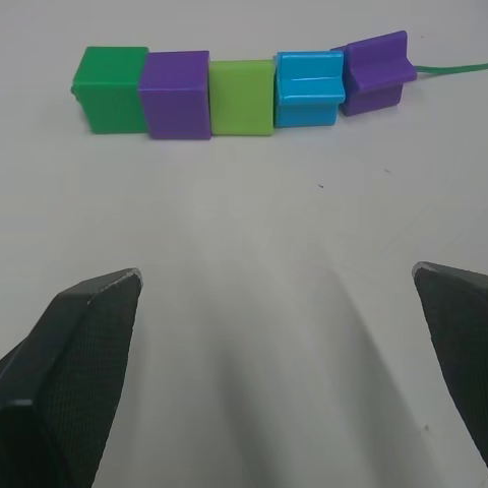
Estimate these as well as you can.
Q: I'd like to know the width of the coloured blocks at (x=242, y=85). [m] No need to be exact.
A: 0.03 metres
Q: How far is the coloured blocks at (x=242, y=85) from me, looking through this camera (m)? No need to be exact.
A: 0.18 metres
